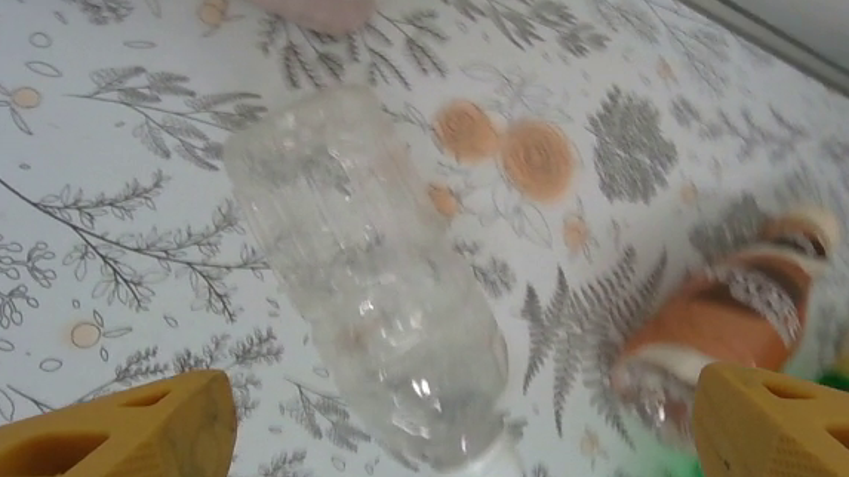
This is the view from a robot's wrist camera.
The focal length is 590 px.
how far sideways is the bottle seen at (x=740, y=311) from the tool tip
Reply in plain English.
I need to move sideways to line up with the bottle seen at (x=740, y=311), and the move is 0.124 m right.
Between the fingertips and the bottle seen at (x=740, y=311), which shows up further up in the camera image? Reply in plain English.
The bottle seen at (x=740, y=311) is further up in the camera image.
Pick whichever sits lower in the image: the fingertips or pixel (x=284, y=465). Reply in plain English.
Pixel (x=284, y=465) is lower in the image.
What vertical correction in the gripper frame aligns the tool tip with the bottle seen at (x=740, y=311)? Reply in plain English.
For the arm to point straight at the bottle seen at (x=740, y=311), its up/down shift in the end effector's frame is 0.092 m down.
